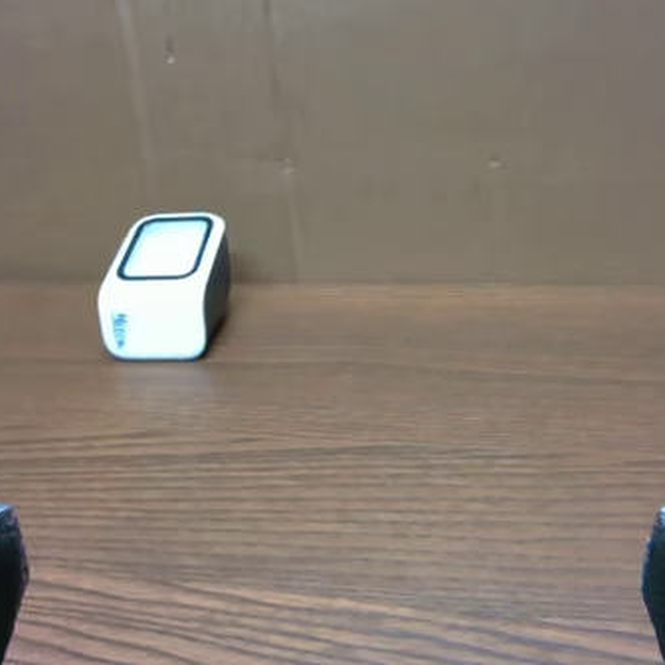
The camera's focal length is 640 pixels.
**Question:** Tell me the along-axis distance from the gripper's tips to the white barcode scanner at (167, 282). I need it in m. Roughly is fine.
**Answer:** 0.41 m

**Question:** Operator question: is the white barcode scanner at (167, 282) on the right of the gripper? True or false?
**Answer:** false

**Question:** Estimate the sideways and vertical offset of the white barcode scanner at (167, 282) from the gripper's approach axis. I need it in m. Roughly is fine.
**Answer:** 0.14 m to the left, then 0.13 m down

